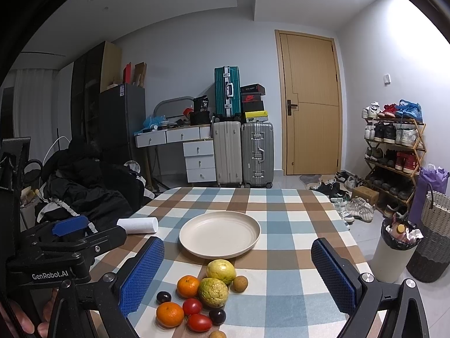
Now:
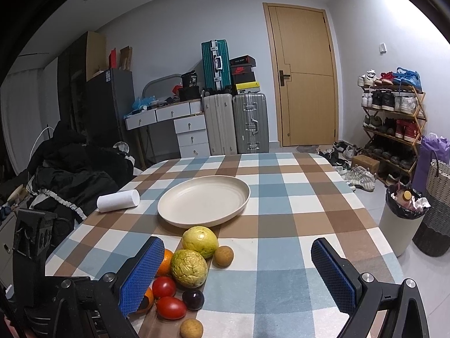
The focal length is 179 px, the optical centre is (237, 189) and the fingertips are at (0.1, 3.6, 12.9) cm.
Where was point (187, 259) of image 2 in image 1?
[214, 286]
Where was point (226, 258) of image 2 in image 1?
[243, 285]
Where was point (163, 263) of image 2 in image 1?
[192, 287]
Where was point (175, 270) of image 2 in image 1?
[205, 294]
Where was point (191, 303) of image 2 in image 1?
[216, 319]
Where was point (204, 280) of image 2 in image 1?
[225, 302]
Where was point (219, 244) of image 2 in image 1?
[236, 274]
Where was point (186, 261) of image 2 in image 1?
[214, 287]
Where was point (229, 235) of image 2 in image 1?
[243, 266]
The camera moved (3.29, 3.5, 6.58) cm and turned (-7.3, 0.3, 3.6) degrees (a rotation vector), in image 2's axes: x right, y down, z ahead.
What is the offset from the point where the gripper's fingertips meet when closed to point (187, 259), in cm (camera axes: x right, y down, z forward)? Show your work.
Same point in image 1: (214, 286)
Lens distortion: too large to triangulate
Estimated depth ~ 20.0 cm
Right of the camera ~ -6.1 cm
Down from the camera ~ 8.4 cm
Offset = (right, down, depth) - fingertips = (-6.1, 8.4, 20.0) - (0.1, 3.6, 12.9) = (-6.2, 4.8, 7.1) cm
Would closing now pinch that exact spot? no
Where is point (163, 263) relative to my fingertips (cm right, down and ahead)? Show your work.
Same point in image 1: (192, 287)
Lens distortion: too large to triangulate
Estimated depth ~ 21.4 cm
Right of the camera ~ -10.1 cm
Down from the camera ~ 10.0 cm
Offset = (right, down, depth) - fingertips = (-10.1, 10.0, 21.4) - (0.1, 3.6, 12.9) = (-10.2, 6.4, 8.5) cm
Would closing now pinch that exact spot? no
